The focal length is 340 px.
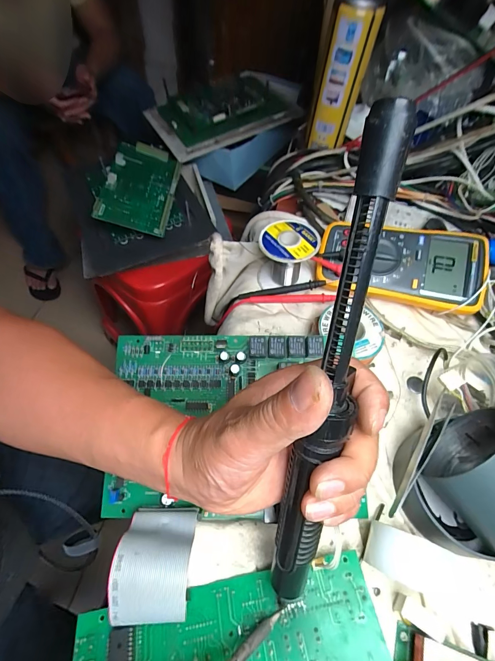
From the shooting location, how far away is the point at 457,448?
0.295 m

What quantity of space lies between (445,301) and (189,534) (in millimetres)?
334

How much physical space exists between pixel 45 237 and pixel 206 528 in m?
1.125

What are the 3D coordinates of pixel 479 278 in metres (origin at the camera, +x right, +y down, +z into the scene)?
(0.246, -0.055, 0.357)

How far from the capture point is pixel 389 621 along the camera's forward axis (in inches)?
10.25

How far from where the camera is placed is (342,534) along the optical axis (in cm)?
28.4

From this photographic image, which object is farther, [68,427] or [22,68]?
[22,68]

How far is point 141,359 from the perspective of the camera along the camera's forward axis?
0.322 m

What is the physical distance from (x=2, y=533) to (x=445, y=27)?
0.790 m

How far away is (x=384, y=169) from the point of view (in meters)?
0.133

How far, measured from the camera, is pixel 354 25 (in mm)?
421

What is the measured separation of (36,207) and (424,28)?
1.067m

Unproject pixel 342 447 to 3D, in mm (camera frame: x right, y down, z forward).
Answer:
(50, 62, 178)

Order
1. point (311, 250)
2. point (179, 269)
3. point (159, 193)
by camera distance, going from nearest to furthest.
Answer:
point (311, 250)
point (159, 193)
point (179, 269)

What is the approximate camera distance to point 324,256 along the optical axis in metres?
0.384

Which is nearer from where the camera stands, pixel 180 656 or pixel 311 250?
pixel 180 656

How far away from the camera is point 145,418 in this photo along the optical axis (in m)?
0.221

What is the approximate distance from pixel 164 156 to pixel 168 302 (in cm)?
28.2

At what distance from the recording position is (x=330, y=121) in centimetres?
52.3

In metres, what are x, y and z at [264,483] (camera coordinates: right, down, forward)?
(0.011, 0.097, 0.212)

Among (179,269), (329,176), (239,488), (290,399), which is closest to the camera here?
(290,399)

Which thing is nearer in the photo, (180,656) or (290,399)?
(290,399)

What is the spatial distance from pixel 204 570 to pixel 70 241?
111.6cm
